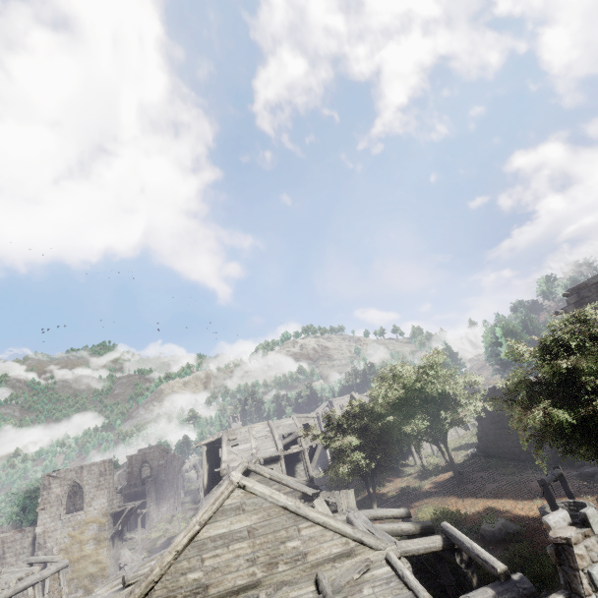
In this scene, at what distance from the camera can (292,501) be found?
10.3 metres

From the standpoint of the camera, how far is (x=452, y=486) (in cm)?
1984

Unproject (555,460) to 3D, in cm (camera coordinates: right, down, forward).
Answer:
(1643, 1046, 1982)

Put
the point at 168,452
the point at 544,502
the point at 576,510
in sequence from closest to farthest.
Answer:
the point at 576,510 < the point at 544,502 < the point at 168,452

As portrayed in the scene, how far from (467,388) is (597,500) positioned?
115 ft

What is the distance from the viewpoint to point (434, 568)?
13.4 m

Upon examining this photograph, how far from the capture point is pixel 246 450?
27071 mm

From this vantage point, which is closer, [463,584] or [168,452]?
[463,584]

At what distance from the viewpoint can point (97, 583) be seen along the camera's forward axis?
96.9ft

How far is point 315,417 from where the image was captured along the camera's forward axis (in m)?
32.9

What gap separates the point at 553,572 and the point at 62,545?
1564 inches

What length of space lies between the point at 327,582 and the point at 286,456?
75.5 feet

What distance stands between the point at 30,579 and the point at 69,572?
43.0 ft

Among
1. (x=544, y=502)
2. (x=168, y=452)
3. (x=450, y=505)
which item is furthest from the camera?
(x=168, y=452)

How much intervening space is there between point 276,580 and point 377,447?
13501 millimetres

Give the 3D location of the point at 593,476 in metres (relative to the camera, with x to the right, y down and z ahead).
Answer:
(15.81, 9.60, 16.56)

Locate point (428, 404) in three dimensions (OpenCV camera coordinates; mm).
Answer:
(8880, 7352, 21363)

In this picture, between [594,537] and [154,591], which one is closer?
[594,537]

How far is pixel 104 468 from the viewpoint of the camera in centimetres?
3361

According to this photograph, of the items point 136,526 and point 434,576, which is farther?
point 136,526

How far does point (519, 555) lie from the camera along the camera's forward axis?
38.9ft

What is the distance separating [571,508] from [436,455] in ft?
59.7

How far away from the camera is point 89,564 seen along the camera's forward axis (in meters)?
30.0
